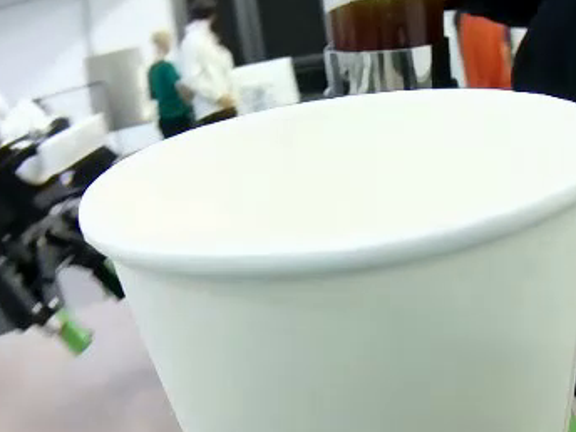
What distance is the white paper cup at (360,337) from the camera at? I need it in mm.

66 mm

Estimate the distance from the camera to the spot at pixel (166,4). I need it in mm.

6235 mm

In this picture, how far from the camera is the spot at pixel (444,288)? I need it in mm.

64 mm

